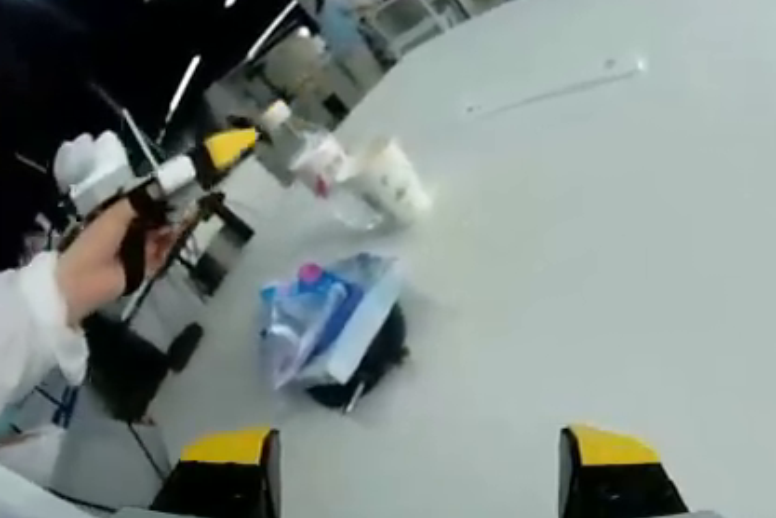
- Does the white paper cup at x=386, y=181 surpass 3.1 cm in width? Write 1 for yes and 0 for no.
- 1
- How long do you think the white paper cup at x=386, y=181 is (cm)? Tell me briefly.
- At full length, the white paper cup at x=386, y=181 measures close to 9.3 cm.
